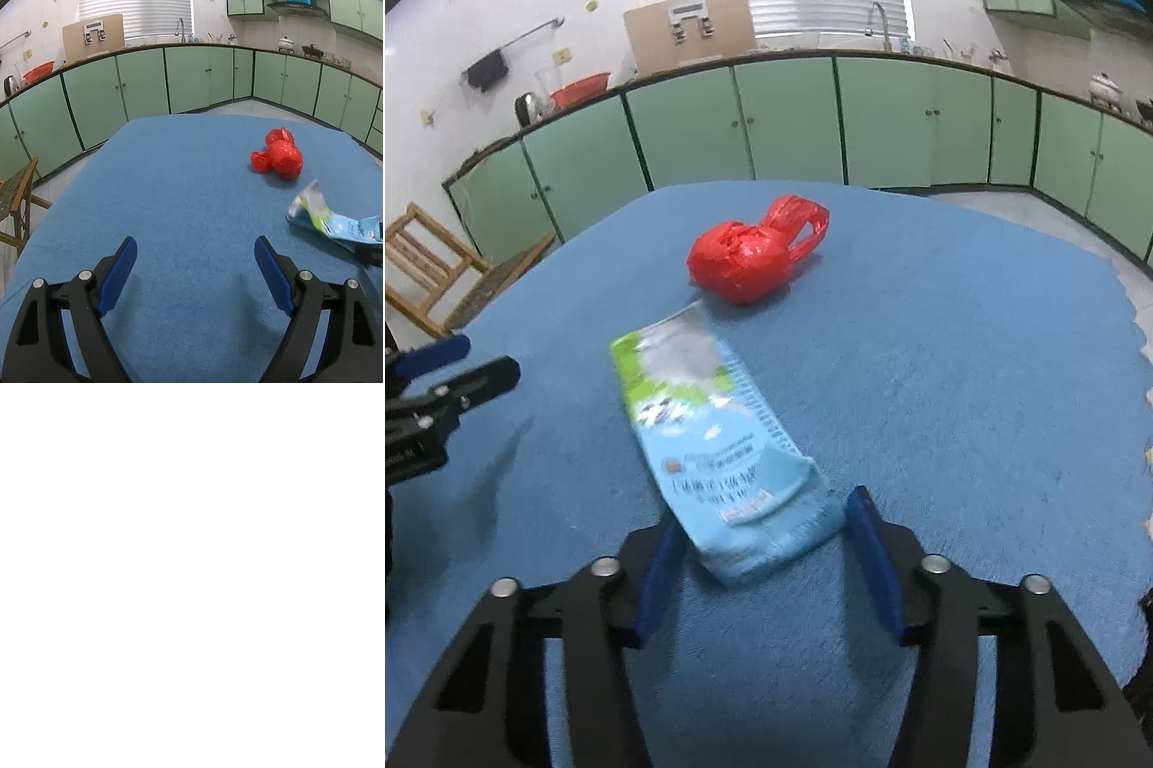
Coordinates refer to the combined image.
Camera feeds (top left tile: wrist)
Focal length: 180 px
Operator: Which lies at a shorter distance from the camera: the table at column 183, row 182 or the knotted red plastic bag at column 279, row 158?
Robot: Should be the knotted red plastic bag.
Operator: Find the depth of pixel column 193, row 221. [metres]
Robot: Close to 0.175 m.
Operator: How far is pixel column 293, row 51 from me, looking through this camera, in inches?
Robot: 61.8 in or so.
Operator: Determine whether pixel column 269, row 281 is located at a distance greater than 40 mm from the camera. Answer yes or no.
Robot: Yes.
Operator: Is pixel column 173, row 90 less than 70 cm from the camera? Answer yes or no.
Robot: No.
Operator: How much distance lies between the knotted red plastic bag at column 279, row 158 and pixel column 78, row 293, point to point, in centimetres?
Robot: ~21.3 cm
